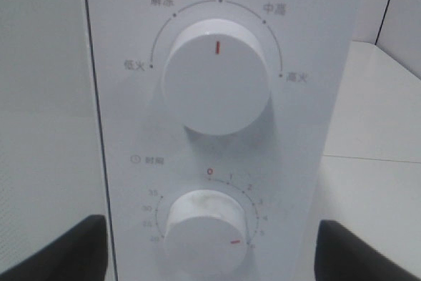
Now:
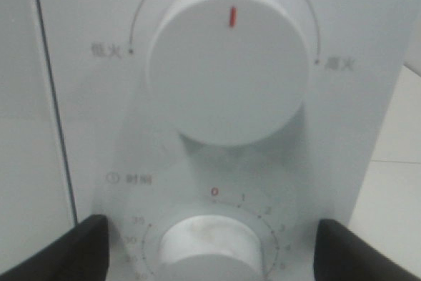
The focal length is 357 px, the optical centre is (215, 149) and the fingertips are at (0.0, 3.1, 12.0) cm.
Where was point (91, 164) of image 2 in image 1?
[120, 149]
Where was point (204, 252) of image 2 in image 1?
[201, 215]
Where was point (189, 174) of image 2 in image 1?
[191, 157]
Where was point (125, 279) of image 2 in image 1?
[142, 240]
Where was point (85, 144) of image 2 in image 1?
[117, 134]
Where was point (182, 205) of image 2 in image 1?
[186, 181]
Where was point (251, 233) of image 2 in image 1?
[237, 204]
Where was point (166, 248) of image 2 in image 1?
[173, 213]
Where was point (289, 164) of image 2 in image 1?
[263, 151]
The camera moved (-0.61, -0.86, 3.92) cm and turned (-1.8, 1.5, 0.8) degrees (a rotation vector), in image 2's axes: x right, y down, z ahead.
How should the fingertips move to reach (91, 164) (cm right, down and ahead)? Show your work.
In image 1: (120, 149)
Lens distortion: small
Corrected for the turn = (120, 149) rotated by (1.8, -1.5, -0.8) degrees = (110, 139)
Disparity in y = 139 - 164 = -25 px
Pixels from centre = 139 - 149 = -10 px
Depth = (focal length * move down - pixels from centre * move ahead) / disparity = (357 * (-0.86) - (-10) * 3.92) / (-25) = (-307.02 - (-39.2)) / (-25) = -267.82 / (-25) = 10.7 cm
Right of the camera = (x - centre x) * depth / focal length = (91 - 215) * 10.7 / 357 = -3.7 cm
Down from the camera = (y - centre y) * depth / focal length = (164 - 149) * 10.7 / 357 = 0.4 cm
From the fingertips = (right, down, depth) - fingertips = (-3.7, 0.4, 10.7) - (0.0, 3.1, 12.0) = (-3.7, -2.7, -1.3) cm
Would the fingertips close on that exact spot? no
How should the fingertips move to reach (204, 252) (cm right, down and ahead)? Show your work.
In image 1: (201, 215)
Lens distortion: small
Corrected for the turn = (201, 215) rotated by (1.8, -1.5, -0.8) degrees = (193, 204)
Disparity in y = 204 - 252 = -48 px
Pixels from centre = 204 - 149 = 55 px
Depth = (focal length * move down - pixels from centre * move ahead) / disparity = (357 * (-0.86) - 55 * 3.92) / (-48) = (-307.02 - 215.6) / (-48) = -522.62 / (-48) = 10.9 cm
Right of the camera = (x - centre x) * depth / focal length = (204 - 215) * 10.9 / 357 = -0.3 cm
Down from the camera = (y - centre y) * depth / focal length = (252 - 149) * 10.9 / 357 = 3.1 cm
From the fingertips = (right, down, depth) - fingertips = (-0.3, 3.1, 10.9) - (0.0, 3.1, 12.0) = (-0.3, 0.0, -1.1) cm
Would the fingertips close on that exact spot? yes
